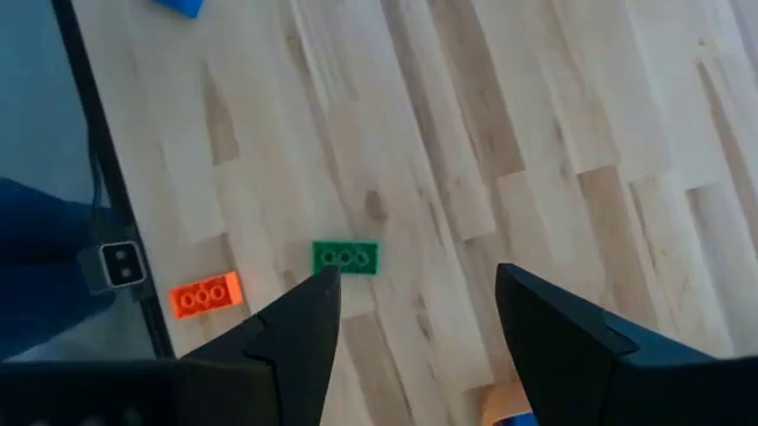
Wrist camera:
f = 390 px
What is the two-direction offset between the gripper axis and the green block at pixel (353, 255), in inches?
left 1.7 inches, then down 4.3 inches
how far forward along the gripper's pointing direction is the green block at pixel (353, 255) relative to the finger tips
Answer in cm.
~23.3 centimeters
